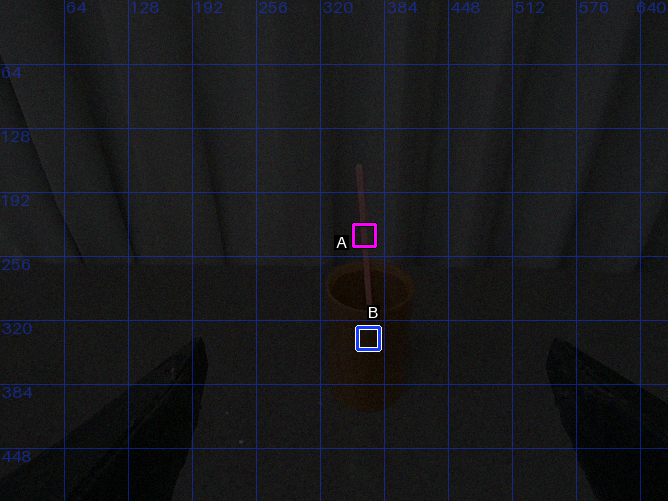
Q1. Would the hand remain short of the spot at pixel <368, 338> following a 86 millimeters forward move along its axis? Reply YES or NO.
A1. YES

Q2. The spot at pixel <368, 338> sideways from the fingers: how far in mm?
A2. Right by 21 millimeters

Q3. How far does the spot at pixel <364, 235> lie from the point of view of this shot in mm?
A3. 410 millimeters

